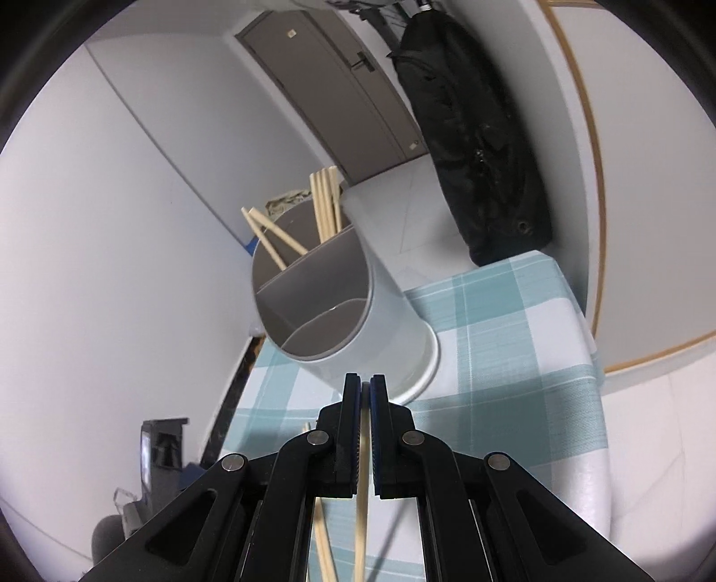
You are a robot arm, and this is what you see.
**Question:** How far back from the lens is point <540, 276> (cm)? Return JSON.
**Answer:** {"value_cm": 24.5}

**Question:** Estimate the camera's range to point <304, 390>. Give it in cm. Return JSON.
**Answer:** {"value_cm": 32.7}

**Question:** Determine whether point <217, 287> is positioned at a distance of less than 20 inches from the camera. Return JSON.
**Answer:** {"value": false}

